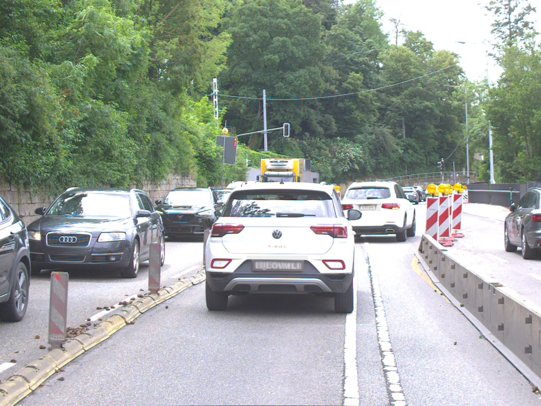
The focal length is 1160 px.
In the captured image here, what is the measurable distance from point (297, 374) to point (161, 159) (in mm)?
36481

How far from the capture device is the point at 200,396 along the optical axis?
851 cm

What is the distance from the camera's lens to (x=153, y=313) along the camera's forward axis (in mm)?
13444

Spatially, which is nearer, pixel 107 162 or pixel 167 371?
pixel 167 371

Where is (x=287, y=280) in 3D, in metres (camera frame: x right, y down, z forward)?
(0.19, 0.84, 12.72)

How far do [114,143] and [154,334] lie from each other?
2355 cm

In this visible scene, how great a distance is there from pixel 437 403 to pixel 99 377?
2.70 meters

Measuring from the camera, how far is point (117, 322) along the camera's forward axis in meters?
12.1

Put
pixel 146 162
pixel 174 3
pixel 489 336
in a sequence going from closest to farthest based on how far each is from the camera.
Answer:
pixel 489 336 → pixel 146 162 → pixel 174 3

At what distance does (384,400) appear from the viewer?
8450mm

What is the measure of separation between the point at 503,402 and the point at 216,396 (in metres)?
2.07

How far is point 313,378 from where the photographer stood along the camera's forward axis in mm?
9385

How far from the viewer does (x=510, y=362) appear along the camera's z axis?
33.5 feet

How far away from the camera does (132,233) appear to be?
18462mm

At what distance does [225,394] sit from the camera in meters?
8.56

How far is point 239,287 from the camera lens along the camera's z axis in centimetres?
1278

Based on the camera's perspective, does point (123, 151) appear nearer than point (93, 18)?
No

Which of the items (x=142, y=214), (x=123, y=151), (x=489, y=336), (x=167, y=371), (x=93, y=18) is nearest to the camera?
(x=167, y=371)

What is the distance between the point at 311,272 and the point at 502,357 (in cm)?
282

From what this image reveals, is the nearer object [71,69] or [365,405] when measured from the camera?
[365,405]

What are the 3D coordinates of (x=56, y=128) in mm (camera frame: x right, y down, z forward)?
(-4731, -1633, 25532)

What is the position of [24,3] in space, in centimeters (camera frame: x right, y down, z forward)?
(-635, -510, 2980)

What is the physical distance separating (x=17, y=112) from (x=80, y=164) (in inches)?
181
